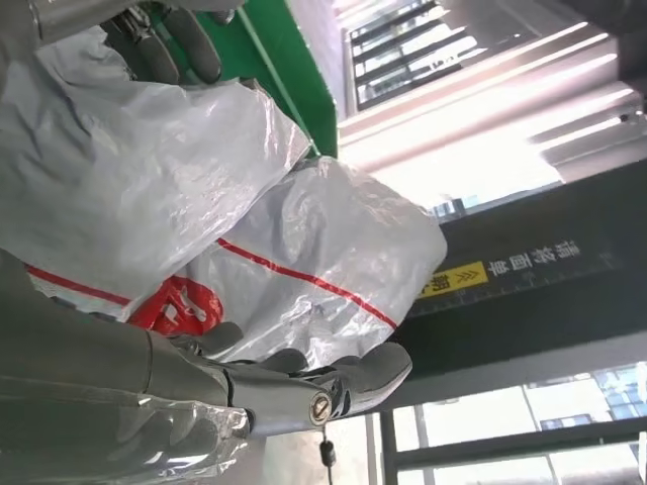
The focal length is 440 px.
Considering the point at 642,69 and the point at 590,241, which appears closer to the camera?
the point at 590,241

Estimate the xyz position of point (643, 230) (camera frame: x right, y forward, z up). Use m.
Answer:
(0.210, 0.303, 0.008)

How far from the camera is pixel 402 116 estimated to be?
3289 millimetres

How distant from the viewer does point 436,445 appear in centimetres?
277.9

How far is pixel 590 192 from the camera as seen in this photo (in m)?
0.343

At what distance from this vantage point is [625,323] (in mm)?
268

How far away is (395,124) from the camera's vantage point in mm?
3308

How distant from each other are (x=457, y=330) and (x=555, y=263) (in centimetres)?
8.2

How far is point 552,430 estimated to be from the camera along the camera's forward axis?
8.187 ft

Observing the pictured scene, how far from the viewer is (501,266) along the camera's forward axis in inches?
13.01

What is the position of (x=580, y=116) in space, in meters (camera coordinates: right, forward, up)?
(1.619, 2.882, 0.796)

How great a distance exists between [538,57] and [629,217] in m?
3.134

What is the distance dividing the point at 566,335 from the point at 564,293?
0.103 feet

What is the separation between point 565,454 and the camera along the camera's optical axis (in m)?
2.426

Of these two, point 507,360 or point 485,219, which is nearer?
point 507,360

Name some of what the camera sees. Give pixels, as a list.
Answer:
- bag (317,254)

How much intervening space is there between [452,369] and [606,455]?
8.746 feet

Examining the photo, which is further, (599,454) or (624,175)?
(599,454)
